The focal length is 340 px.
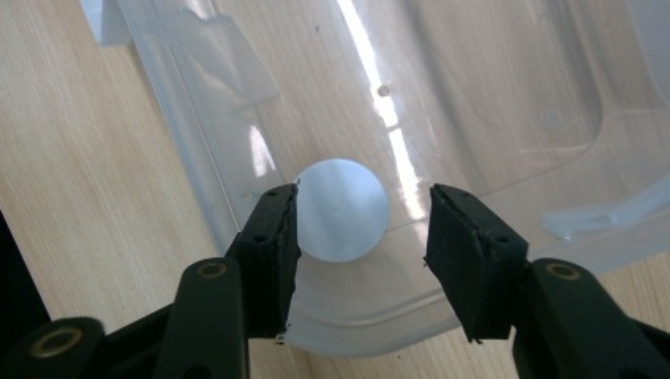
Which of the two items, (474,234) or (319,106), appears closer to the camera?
(474,234)

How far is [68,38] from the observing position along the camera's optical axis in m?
0.184

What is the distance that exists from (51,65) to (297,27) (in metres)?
0.136

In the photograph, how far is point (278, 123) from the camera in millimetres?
185

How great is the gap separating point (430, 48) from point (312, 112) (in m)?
0.072

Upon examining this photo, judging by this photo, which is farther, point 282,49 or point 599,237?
point 282,49

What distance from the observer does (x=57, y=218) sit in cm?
19.0

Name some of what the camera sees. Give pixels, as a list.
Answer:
- cup (342, 209)

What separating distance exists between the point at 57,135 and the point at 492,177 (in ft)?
0.785

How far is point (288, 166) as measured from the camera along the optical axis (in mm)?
187

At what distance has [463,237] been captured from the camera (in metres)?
0.082

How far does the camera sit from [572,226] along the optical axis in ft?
0.313

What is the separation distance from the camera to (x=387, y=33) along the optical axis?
183 mm

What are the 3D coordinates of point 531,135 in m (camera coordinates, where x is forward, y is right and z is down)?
(0.186, 0.107, -0.029)

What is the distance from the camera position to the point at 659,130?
0.186m

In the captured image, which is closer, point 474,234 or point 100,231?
point 474,234

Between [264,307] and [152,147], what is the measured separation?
0.149 metres

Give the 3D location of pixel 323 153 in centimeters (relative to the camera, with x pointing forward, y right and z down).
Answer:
(18.6, -0.6, -1.9)
